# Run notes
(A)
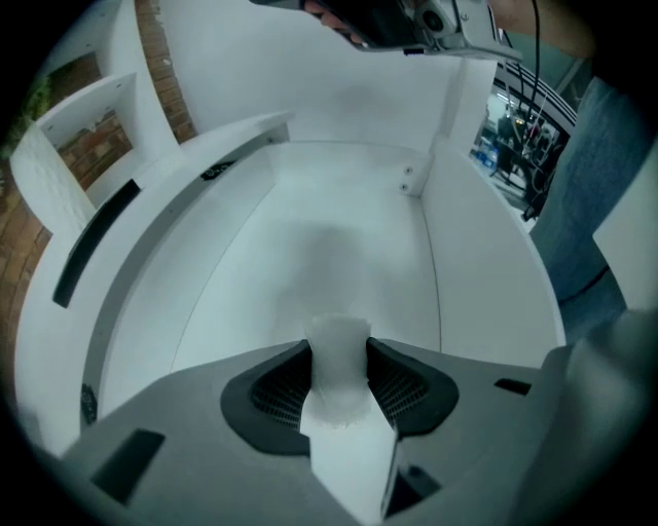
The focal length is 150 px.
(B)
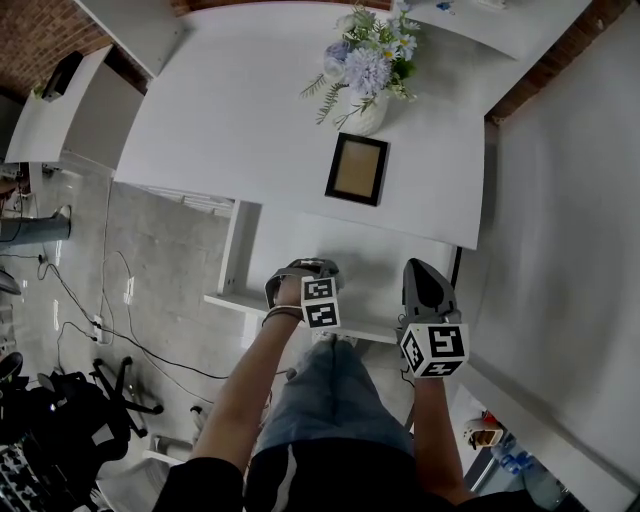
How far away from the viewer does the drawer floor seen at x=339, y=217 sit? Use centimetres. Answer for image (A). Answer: I'd say 23.4 cm.
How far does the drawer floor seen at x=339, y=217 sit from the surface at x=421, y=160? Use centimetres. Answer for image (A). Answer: I get 17.9 cm.
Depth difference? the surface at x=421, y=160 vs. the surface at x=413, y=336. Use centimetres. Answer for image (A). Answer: By about 6.6 cm.
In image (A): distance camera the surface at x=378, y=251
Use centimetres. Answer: I'd estimate 20.7 cm.
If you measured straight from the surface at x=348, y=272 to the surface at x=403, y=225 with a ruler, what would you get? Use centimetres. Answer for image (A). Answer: The distance is about 12.7 cm.
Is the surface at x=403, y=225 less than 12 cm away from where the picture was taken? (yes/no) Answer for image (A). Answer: no
